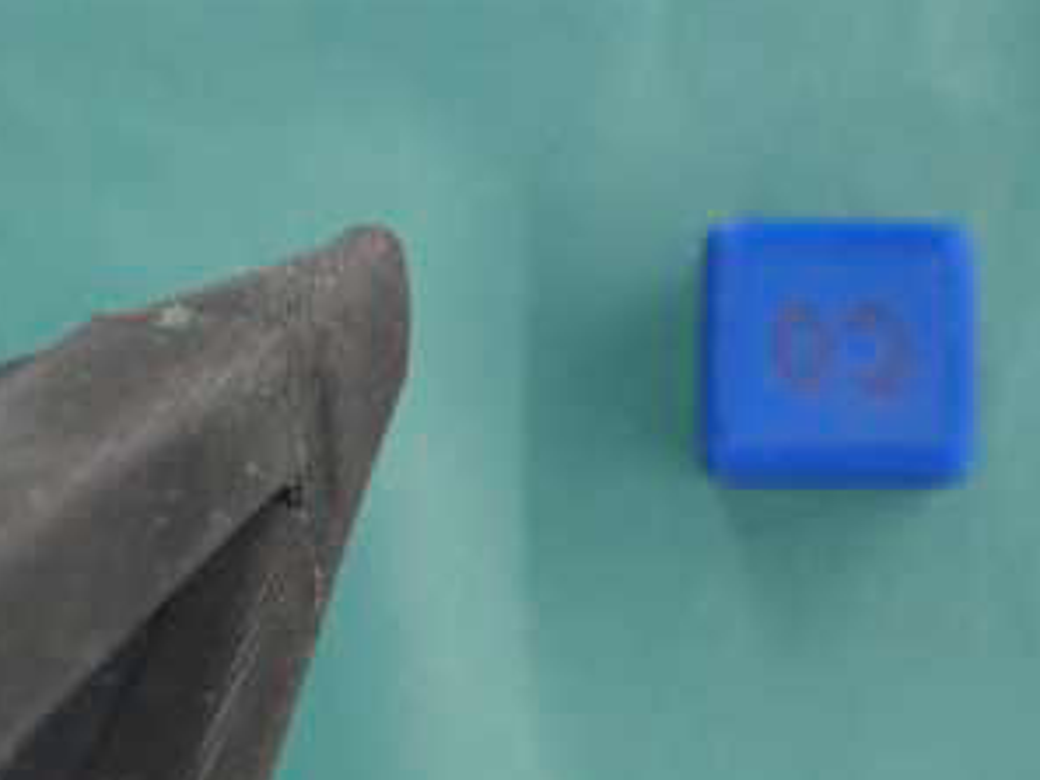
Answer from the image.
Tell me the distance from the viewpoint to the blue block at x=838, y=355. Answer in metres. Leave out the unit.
0.315
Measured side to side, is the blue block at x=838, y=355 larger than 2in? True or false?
false
